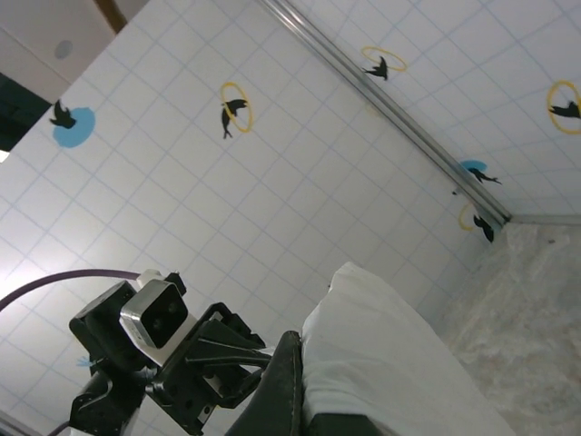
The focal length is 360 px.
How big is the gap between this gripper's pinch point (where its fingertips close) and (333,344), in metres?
0.018

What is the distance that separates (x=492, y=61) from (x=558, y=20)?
0.115 metres

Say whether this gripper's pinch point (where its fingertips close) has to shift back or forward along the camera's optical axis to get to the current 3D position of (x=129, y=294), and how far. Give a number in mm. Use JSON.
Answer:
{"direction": "forward", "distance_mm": 262}

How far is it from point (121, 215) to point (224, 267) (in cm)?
24.5

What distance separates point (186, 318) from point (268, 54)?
66.6 cm

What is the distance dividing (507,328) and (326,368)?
2.378ft

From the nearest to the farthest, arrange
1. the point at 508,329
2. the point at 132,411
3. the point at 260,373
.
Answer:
the point at 260,373 → the point at 132,411 → the point at 508,329

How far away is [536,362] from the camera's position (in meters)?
0.566

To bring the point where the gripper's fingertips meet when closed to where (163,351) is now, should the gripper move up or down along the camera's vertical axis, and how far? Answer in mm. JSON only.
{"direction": "down", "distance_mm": 77}

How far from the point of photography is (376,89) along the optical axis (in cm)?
82.0

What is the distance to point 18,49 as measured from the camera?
7.594ft

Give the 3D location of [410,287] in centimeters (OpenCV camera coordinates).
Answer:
(28.9, 17.1, 87.7)

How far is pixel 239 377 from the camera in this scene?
30.8cm

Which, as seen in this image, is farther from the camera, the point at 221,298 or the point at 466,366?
the point at 221,298

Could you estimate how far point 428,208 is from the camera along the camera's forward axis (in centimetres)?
88.2

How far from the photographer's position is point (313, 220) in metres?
0.827

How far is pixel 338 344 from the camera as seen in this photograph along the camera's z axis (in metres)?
0.079

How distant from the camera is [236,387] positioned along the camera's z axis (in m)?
0.305

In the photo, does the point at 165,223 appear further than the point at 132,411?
Yes

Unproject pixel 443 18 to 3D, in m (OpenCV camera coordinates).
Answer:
(0.235, -0.314, 0.553)

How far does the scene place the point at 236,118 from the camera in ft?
2.586

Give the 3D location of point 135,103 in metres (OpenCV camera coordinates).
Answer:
(-0.335, -0.245, 0.748)

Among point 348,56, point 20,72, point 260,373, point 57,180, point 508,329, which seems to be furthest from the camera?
point 20,72

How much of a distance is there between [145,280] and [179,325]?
0.164 feet

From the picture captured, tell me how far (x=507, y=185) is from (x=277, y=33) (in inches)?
24.63

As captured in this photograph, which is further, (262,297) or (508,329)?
(262,297)

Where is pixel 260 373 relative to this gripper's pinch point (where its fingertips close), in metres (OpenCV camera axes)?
(-0.030, 0.092, 0.194)
